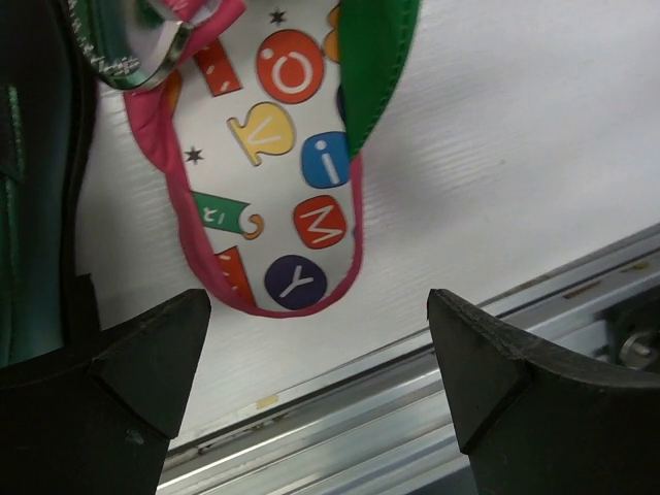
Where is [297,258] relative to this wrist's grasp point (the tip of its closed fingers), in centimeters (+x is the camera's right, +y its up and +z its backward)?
(-0.9, 1.4, -2.2)

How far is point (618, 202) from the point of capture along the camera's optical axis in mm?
243

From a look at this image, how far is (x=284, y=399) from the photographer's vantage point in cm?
23.9

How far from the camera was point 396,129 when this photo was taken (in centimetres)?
20.1

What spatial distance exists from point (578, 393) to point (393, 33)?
0.365ft

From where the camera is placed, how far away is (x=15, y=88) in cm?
12.8

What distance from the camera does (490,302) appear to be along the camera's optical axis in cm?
25.1

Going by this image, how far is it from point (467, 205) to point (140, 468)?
0.19 meters

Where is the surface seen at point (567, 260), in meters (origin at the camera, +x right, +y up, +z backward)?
(0.146, -0.004, -0.248)

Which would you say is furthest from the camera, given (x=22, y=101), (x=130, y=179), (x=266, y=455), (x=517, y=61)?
(x=266, y=455)

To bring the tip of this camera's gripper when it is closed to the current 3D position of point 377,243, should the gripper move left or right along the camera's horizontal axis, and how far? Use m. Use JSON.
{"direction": "right", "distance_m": 0.030}

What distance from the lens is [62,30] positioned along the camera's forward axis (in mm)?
148

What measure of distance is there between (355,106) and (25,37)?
0.373ft

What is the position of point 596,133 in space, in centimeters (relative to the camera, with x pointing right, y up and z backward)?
(14.9, 6.8, -22.5)

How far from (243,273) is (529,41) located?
182mm

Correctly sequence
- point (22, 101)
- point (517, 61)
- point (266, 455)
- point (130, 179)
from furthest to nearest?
point (266, 455), point (517, 61), point (130, 179), point (22, 101)

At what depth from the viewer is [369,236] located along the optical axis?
0.21 meters

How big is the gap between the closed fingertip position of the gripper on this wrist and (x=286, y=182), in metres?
0.05

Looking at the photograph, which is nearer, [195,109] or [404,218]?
[195,109]

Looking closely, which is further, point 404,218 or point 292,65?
point 404,218

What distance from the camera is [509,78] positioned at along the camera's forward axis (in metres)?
0.20

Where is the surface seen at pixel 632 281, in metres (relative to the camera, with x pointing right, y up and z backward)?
(0.203, -0.019, -0.270)

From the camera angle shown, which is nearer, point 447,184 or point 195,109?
point 195,109

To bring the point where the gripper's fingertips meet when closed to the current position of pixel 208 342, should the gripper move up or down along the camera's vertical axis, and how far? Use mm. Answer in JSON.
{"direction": "down", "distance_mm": 31}

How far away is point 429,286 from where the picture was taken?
23.3 centimetres

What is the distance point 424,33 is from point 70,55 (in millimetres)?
151

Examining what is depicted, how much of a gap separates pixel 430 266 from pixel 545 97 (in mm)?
108
